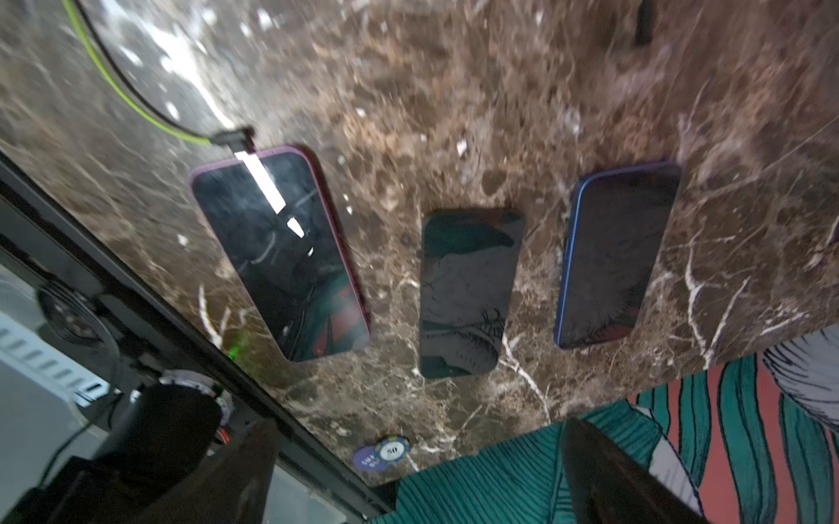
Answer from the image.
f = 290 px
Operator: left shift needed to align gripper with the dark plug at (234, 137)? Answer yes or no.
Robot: yes
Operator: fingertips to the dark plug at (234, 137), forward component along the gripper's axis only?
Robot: roughly 109 mm
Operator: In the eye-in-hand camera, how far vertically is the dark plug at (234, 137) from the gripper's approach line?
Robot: up: 77 mm
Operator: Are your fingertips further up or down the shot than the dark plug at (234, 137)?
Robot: down
